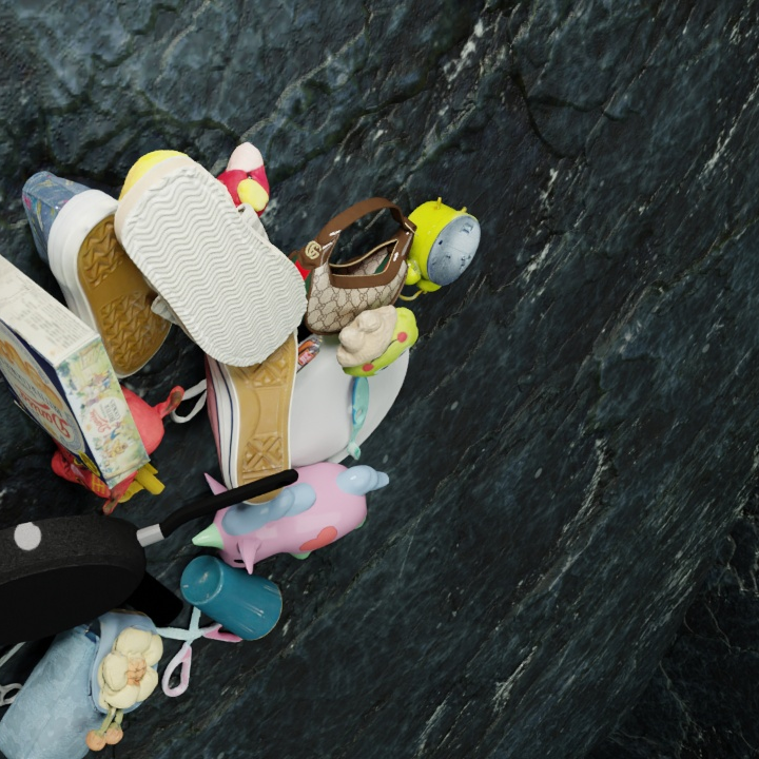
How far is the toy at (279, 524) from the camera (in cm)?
108.1
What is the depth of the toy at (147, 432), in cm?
87.1
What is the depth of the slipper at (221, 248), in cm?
76.0
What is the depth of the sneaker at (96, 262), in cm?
76.0
